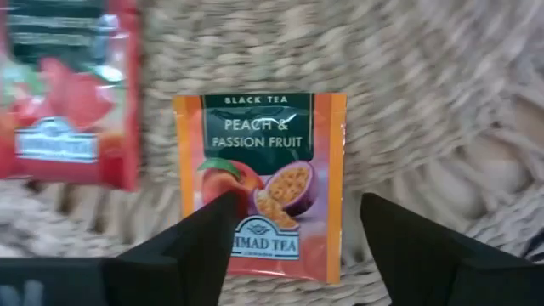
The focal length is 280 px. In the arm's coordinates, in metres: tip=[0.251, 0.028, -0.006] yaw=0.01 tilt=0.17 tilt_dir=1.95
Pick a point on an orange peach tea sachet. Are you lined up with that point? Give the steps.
Orange peach tea sachet: at (260, 184)
Spot straight below the gripper: (299, 201)
Offset right in the image ≈ -0.015 m
Offset up in the image ≈ 0.008 m
Image right, in the arm's axes = (cos(yaw), sin(yaw)) = (cos(0.01), sin(0.01)) = (1.000, 0.010)
Image up, in the arm's axes = (-sin(yaw), cos(yaw)) = (-0.010, 1.000)
Move = offset right * image right + offset up * image up = -0.015 * (1.000, 0.010) + 0.008 * (-0.010, 1.000) = (-0.015, 0.008) m
Goal = tip + move = (0.251, 0.028) + (-0.015, 0.008) = (0.236, 0.036) m
Distance to move = sqrt((-0.015)^2 + 0.008^2) = 0.017 m
Lined up (within 0.02 m)? 0.017 < 0.02, so yes
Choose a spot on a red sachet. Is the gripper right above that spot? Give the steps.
Red sachet: at (69, 93)
Spot straight below the gripper: (299, 201)
Offset right in the image ≈ -0.093 m
Offset up in the image ≈ 0.041 m
Image right, in the arm's axes = (cos(yaw), sin(yaw)) = (cos(0.01), sin(0.01)) = (1.000, 0.010)
Image up, in the arm's axes = (-sin(yaw), cos(yaw)) = (-0.010, 1.000)
Move = offset right * image right + offset up * image up = -0.093 * (1.000, 0.010) + 0.041 * (-0.010, 1.000) = (-0.093, 0.040) m
Goal = tip + move = (0.251, 0.028) + (-0.093, 0.040) = (0.158, 0.068) m
Distance to move = sqrt((-0.093)^2 + 0.040^2) = 0.101 m
Lined up (within 0.02 m)? 0.101 >= 0.02, so no
